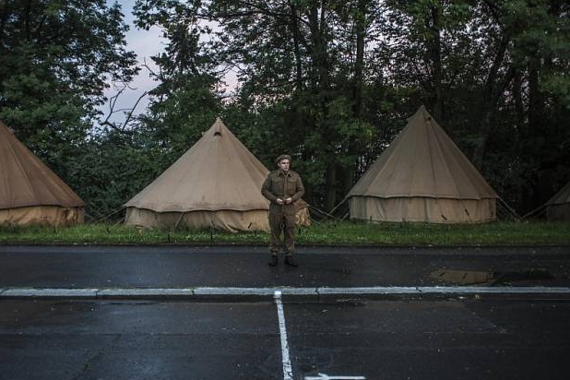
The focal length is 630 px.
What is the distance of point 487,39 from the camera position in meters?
24.5

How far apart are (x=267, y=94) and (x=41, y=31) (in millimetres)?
9305

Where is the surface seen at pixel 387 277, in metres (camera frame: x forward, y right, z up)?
(10.18, 1.66, -1.41)

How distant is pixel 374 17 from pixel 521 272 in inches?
527

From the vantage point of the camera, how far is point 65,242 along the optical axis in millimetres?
13674

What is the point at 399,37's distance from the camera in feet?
81.2

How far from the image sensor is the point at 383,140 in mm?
26006

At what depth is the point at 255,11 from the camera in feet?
73.6

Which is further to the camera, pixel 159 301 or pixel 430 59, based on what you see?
pixel 430 59

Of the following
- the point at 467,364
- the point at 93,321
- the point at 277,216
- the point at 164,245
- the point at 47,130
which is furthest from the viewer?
the point at 47,130

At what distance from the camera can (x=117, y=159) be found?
66.6 feet

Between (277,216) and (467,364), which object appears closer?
(467,364)

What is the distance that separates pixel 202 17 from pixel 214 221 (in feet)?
30.7

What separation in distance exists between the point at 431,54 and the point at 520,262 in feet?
49.7

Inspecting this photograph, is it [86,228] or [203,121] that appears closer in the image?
[86,228]

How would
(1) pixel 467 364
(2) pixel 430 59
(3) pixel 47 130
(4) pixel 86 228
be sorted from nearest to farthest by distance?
(1) pixel 467 364 → (4) pixel 86 228 → (3) pixel 47 130 → (2) pixel 430 59

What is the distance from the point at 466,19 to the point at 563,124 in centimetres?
566

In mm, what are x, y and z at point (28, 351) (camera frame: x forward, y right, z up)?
(6161, -2571, -1621)

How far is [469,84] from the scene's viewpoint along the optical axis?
25.5 meters

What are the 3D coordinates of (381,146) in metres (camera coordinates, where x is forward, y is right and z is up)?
(26.22, 4.00, 1.82)

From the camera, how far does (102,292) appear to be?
8.82 metres

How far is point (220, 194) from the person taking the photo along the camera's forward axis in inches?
636

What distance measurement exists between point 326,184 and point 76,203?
10098 millimetres
